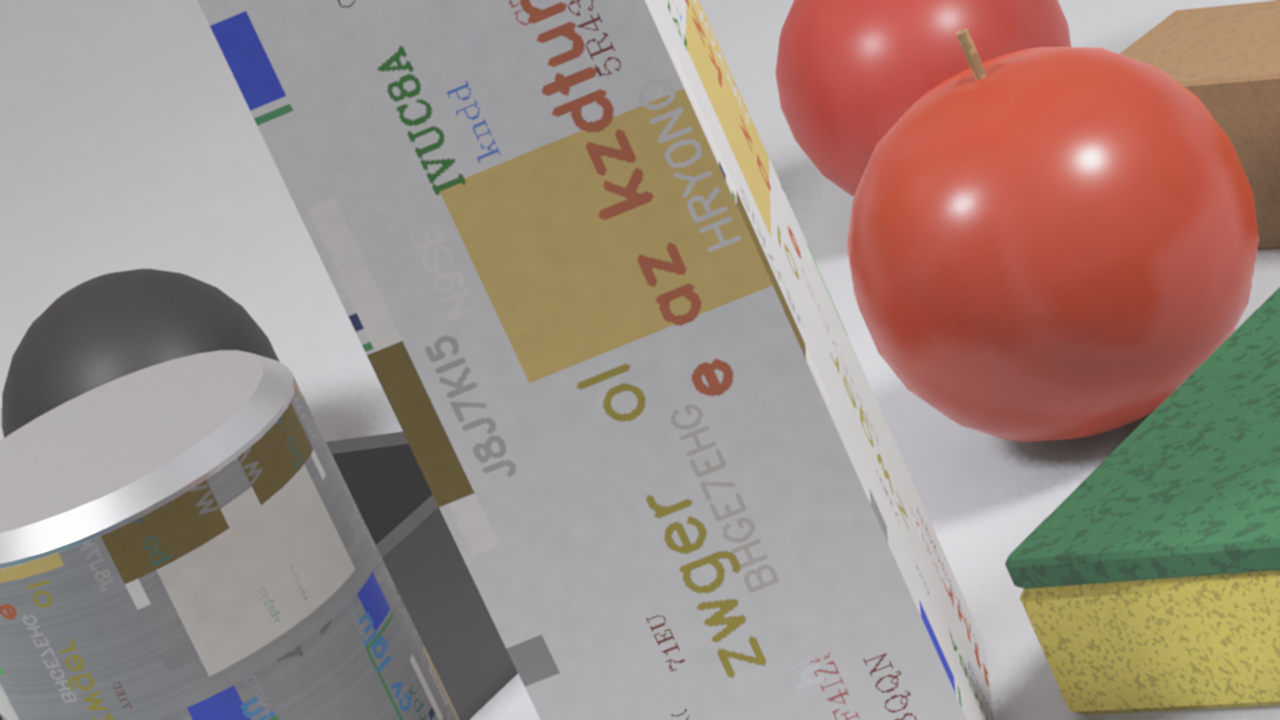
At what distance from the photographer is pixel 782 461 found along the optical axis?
0.89m

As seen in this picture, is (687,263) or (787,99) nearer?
(687,263)

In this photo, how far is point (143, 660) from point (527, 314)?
95 mm

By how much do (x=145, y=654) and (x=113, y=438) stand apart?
45 mm

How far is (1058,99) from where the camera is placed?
1.02 m

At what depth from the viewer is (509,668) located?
106.2 cm

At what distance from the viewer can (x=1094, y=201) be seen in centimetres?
100.8

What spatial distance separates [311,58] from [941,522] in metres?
0.23

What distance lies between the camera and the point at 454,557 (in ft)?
3.46

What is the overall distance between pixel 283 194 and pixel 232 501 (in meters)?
0.57

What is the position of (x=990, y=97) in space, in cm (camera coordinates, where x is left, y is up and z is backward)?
(-6.9, 5.1, -102.5)

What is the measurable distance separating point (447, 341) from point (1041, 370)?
174 mm

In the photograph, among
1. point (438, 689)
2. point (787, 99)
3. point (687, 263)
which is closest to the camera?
point (687, 263)

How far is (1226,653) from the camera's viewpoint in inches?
35.38

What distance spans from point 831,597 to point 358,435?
36.6 cm

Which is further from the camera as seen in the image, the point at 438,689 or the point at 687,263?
the point at 438,689

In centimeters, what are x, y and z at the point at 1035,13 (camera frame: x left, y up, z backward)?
(-9.0, 7.9, -119.3)

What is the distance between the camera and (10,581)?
2.985 ft

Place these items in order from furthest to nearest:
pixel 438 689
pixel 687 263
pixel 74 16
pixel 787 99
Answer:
pixel 74 16, pixel 787 99, pixel 438 689, pixel 687 263

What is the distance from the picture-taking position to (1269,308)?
0.98 metres

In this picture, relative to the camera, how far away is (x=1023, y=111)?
101.8cm

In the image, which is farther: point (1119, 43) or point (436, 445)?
point (1119, 43)

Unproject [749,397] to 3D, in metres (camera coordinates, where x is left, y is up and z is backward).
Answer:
(-0.019, -0.006, -0.884)
